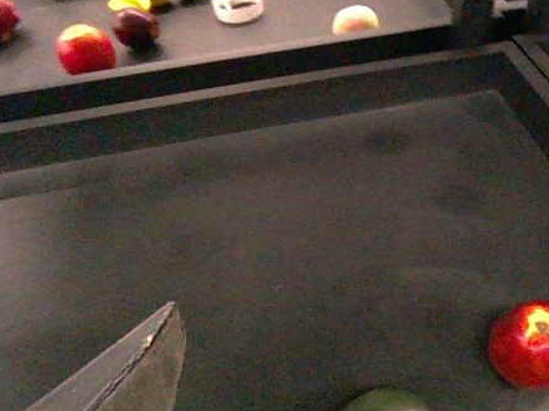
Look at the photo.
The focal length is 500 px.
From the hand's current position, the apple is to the right.
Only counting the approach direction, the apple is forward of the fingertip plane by 240 mm.
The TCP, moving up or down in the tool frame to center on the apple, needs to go 256 mm down.
